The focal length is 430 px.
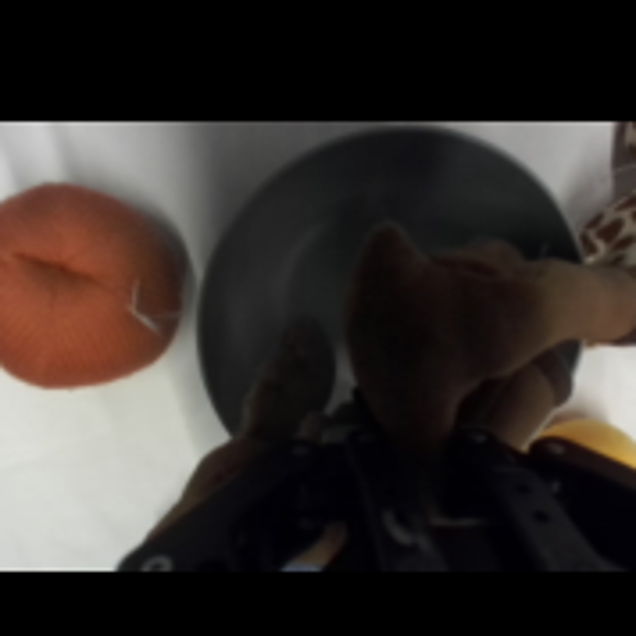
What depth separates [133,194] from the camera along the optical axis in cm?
22.4

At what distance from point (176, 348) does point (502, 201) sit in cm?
18.1

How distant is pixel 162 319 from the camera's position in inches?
7.40

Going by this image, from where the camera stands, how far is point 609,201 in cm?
24.4

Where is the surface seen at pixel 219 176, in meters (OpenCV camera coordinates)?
(-0.050, -0.071, 0.225)

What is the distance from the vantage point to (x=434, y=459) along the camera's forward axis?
0.12 meters

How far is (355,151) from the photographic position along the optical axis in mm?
188

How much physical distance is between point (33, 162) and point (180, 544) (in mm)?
214

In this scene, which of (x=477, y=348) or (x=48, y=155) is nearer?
(x=477, y=348)

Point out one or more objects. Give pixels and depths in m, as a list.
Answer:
- deer (459, 330): 0.119 m
- red ball (69, 284): 0.168 m

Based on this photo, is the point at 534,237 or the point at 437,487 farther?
the point at 534,237

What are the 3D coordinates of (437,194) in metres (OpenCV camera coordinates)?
(0.056, -0.058, 0.208)

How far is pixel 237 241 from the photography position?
0.19 m

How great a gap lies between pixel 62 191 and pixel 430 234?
16.5cm

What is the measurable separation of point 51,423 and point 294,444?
0.674 ft

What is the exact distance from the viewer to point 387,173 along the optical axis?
0.672 feet

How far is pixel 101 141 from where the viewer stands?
0.22m
